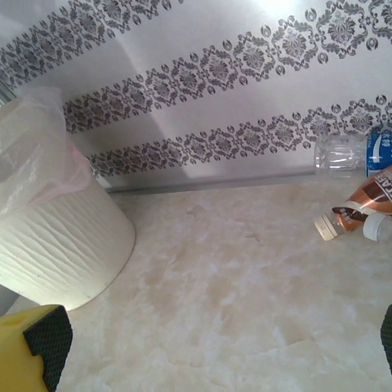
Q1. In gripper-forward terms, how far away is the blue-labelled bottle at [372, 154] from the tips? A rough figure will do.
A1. 34 centimetres.

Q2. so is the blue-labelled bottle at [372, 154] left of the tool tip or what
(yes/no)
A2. No.

